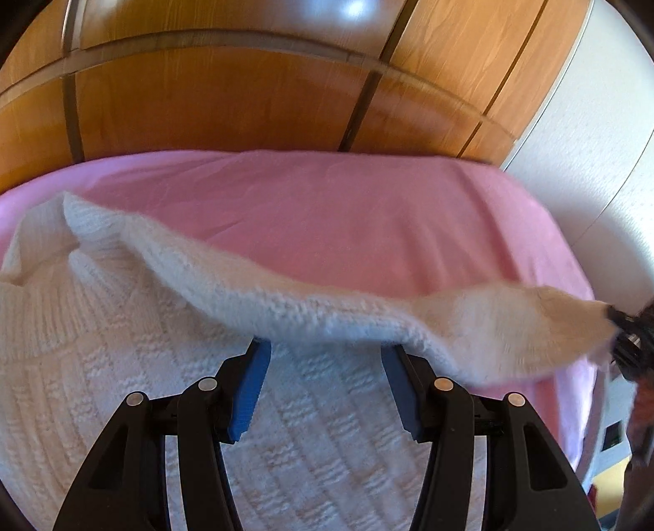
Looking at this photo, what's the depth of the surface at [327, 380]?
The camera is 12.5 cm from the surface at [327, 380].
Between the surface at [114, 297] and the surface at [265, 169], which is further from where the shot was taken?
Looks like the surface at [265, 169].
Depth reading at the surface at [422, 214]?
That's 24.6 cm.
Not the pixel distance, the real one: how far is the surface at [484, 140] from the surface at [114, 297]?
71.3 cm or so.
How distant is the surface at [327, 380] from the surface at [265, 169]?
Roughly 17.2 cm in a straight line.
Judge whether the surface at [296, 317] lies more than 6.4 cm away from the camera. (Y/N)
Y
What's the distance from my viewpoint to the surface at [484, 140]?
I'd say 49.0 cm.
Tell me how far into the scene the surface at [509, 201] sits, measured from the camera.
Close to 42.6 cm.
